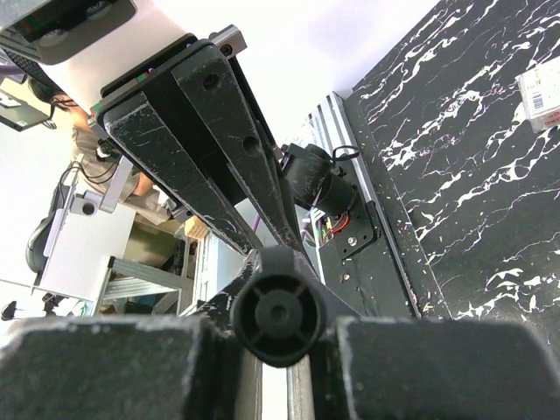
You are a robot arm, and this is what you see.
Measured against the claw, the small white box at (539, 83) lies right.
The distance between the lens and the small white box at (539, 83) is 36.5 cm.
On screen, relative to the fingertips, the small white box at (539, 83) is higher.
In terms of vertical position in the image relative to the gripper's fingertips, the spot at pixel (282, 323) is further down.
